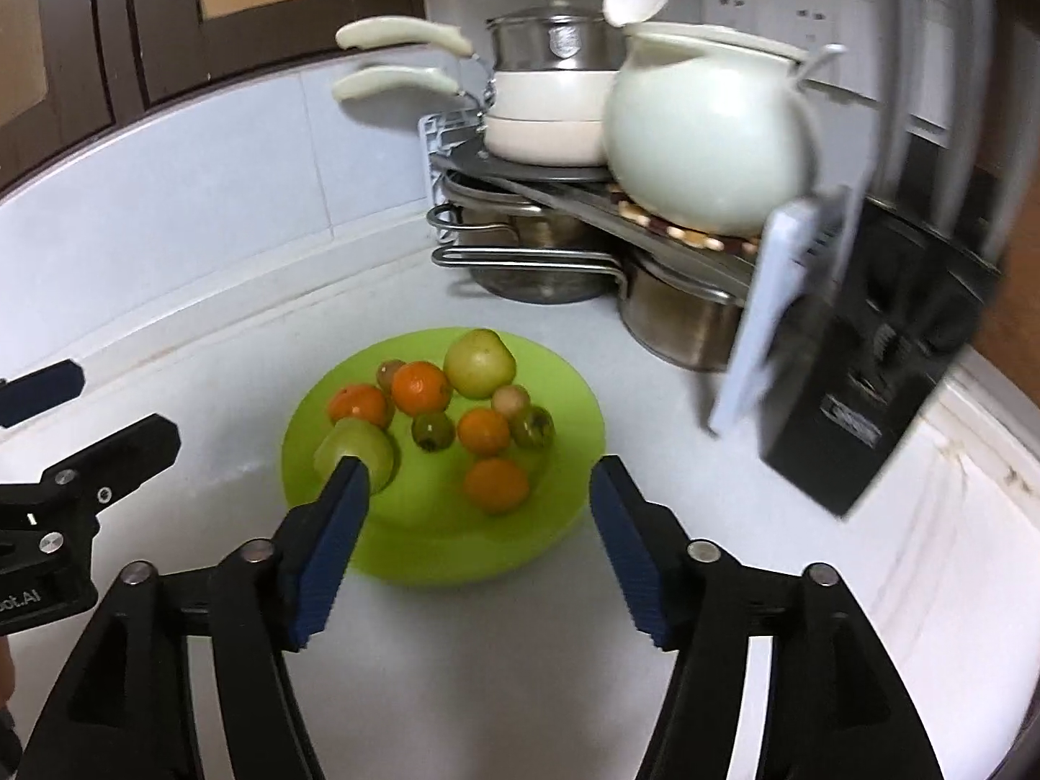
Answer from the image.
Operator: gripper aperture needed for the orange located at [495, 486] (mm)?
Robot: 36mm
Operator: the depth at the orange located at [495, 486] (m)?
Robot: 0.240m
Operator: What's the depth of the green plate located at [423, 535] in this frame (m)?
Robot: 0.240m
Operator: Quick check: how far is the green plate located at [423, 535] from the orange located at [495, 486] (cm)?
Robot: 5.2cm
